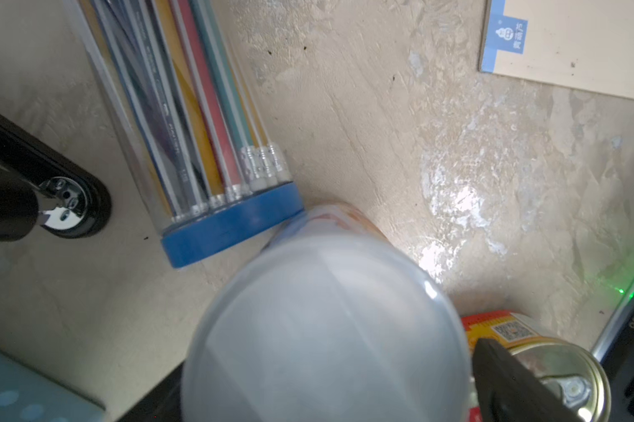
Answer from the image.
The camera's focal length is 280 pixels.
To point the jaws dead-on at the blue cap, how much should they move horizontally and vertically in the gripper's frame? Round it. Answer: I'd say 5 centimeters left and 3 centimeters up.
